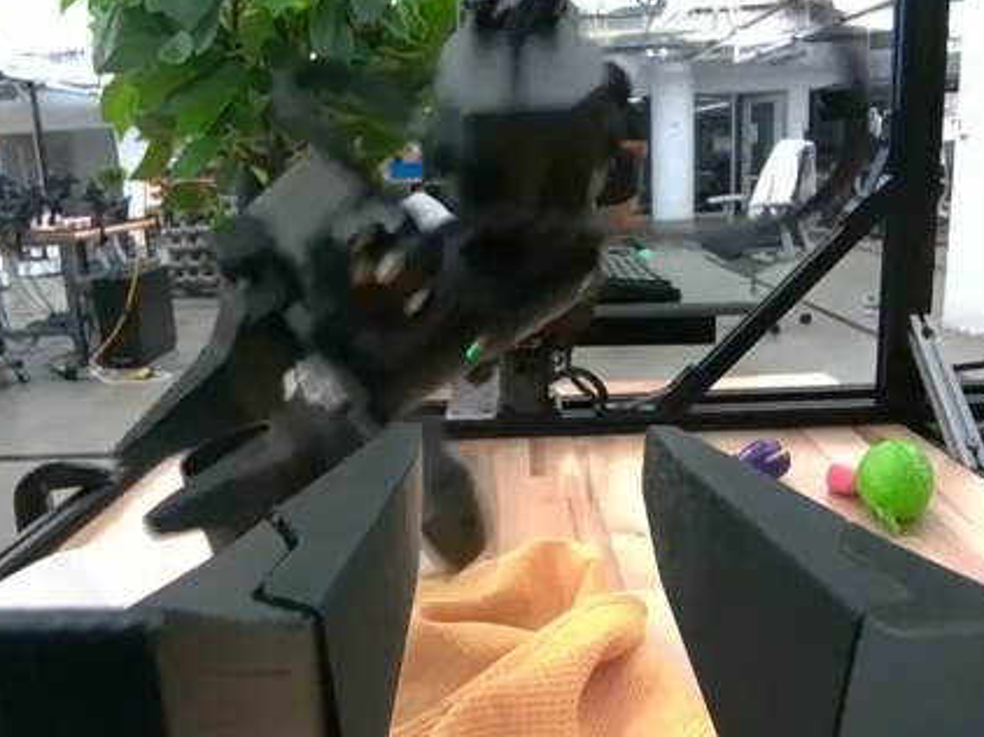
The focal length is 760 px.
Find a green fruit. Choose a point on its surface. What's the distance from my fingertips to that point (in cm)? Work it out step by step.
Where the fingertips would meet: at (536, 456), depth ≈ 11.0 cm
Green fruit: at (896, 465), depth ≈ 56.7 cm
Forward = object depth − fingertip depth = 56.7 − 11.0 = 45.7 cm
Right of the fingertips ≈ 31.6 cm
Down from the fingertips ≈ 8.8 cm
Total distance = √(forward² + right² + down²) = √(45.7² + 31.6² + 8.8²) = 56.3 cm
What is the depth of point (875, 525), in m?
0.56
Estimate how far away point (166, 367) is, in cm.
421.2
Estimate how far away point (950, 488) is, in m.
0.61
